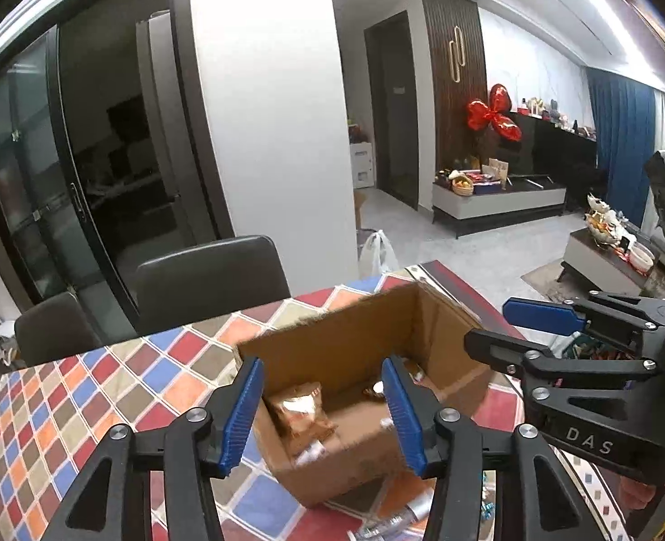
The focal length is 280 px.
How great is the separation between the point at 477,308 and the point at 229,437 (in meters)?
0.514

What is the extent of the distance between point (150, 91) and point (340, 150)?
39.69 inches

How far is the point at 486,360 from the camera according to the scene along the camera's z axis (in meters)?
0.124

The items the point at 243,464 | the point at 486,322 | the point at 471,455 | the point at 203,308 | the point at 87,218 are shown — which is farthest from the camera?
the point at 87,218

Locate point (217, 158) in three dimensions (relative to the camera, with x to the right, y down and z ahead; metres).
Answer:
(-0.475, -0.476, 1.033)

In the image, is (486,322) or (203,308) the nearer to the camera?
(486,322)

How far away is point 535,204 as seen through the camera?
2.315 m

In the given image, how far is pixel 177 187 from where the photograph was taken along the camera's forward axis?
4.090 ft

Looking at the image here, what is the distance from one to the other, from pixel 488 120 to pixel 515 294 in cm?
153.7

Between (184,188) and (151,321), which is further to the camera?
(184,188)

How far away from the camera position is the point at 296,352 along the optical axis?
30.0 cm

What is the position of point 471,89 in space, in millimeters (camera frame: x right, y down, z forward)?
(1233, -1629, 1866)

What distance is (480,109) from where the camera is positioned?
1876mm

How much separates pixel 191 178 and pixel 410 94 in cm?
218.6

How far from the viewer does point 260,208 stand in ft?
3.976

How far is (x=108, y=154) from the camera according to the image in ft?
3.320

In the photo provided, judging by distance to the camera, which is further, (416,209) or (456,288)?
(416,209)

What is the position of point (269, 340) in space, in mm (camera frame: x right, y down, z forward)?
(-66, 73, 279)

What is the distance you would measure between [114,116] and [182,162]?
0.523 meters

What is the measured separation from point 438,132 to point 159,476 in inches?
102.26

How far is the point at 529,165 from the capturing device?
2375mm

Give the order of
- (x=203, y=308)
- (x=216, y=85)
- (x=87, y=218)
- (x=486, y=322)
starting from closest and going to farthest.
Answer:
(x=486, y=322), (x=203, y=308), (x=216, y=85), (x=87, y=218)

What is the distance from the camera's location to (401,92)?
2370 millimetres
